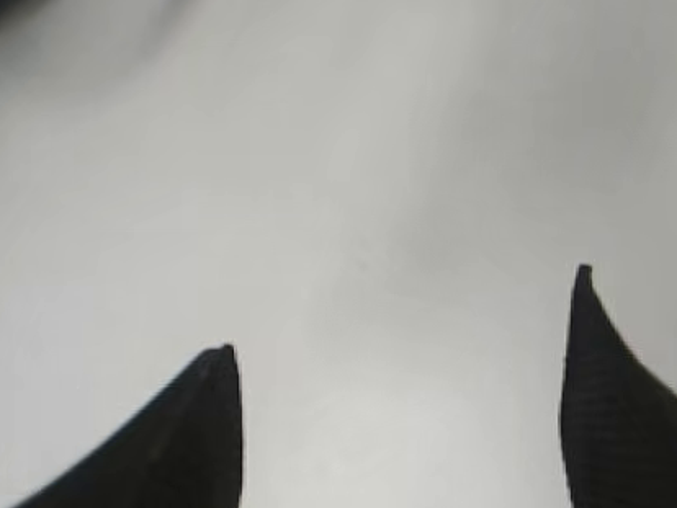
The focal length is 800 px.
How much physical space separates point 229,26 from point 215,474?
0.24m

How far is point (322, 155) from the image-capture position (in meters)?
0.31

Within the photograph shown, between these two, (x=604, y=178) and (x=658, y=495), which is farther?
(x=604, y=178)

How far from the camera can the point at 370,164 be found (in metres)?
0.31

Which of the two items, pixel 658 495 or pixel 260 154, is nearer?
pixel 658 495

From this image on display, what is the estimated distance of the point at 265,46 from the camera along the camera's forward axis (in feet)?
1.04

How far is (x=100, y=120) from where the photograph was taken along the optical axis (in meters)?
0.32

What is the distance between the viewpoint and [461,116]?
30.4cm

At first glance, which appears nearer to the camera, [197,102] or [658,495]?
[658,495]

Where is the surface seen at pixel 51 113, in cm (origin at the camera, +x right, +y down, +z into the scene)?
(-11.2, -5.5, 32.7)

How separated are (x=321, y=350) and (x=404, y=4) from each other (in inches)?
5.44

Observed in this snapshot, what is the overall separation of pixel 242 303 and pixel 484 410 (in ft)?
0.33

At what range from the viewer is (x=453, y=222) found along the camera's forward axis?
301 mm

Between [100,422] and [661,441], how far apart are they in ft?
0.86

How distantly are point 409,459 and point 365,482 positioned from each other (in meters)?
0.02

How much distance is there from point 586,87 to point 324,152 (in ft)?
0.34

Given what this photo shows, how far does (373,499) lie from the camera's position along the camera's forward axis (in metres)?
0.30

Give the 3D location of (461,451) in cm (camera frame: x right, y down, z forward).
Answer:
(4.5, 7.3, 29.4)

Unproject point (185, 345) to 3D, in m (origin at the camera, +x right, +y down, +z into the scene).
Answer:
(-0.057, 0.034, 0.311)

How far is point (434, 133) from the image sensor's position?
1.001ft

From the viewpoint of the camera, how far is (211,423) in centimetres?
10.4
